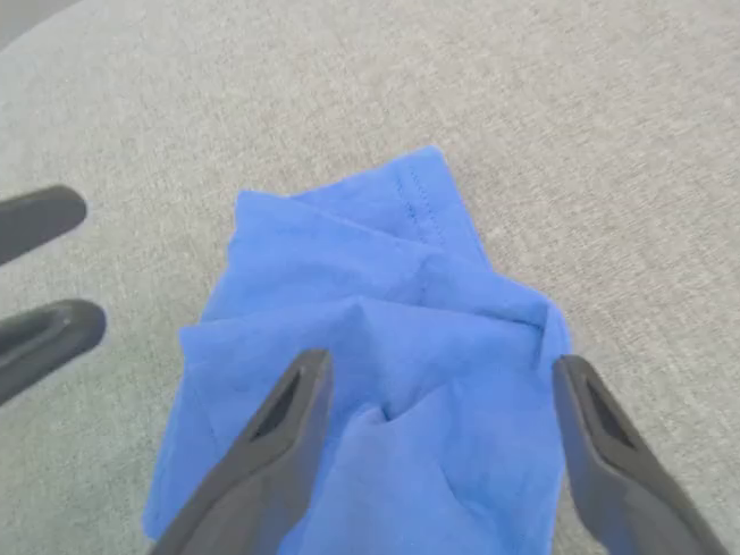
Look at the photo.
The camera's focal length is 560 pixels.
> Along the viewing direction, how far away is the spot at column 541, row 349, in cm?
Approximately 15.1 cm.
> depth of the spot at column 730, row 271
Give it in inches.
I'd say 6.7 in.
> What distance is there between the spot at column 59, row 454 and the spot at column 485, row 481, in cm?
My estimate is 14.5 cm.
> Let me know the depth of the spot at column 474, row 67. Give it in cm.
23.6 cm from the camera.
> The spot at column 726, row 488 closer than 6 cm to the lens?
No
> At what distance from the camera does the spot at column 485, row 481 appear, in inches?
5.4 in from the camera.
